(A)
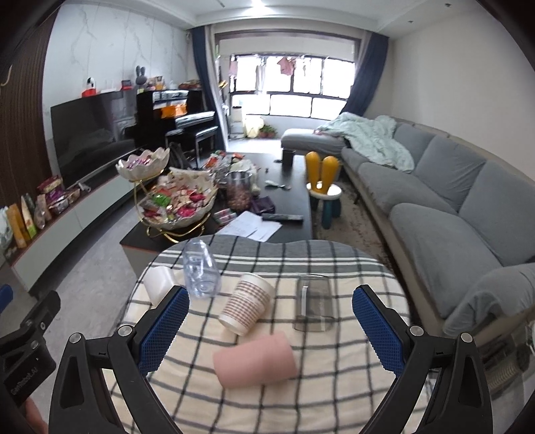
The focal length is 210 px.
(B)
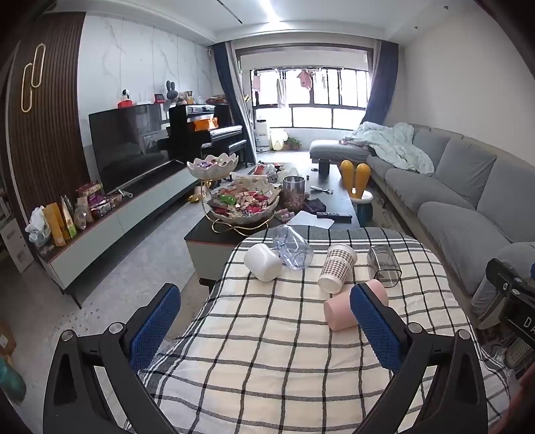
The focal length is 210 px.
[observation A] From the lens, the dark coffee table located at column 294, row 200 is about 90.7 cm away.
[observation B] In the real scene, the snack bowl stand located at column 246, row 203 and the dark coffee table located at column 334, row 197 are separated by 52.2 cm, point to point.
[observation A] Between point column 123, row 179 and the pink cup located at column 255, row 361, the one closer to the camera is the pink cup located at column 255, row 361.
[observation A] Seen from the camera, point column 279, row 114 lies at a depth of 410.0 cm.
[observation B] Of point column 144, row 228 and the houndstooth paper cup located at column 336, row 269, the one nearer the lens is the houndstooth paper cup located at column 336, row 269.
